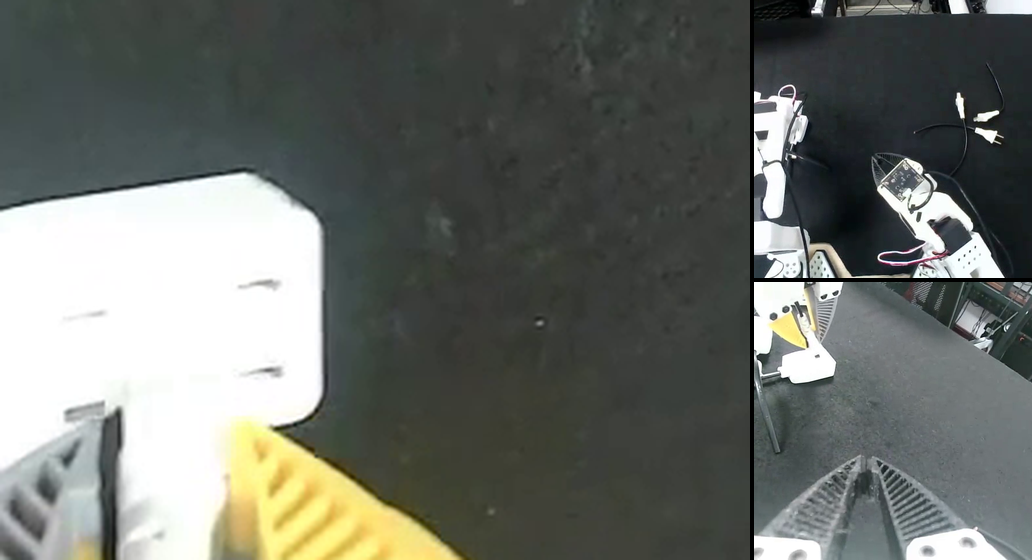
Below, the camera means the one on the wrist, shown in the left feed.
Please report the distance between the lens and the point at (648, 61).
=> The point at (648, 61) sits about 183 mm away.
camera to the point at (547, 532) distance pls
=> That's 204 mm.
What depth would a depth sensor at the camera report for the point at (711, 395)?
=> Roughly 212 mm.
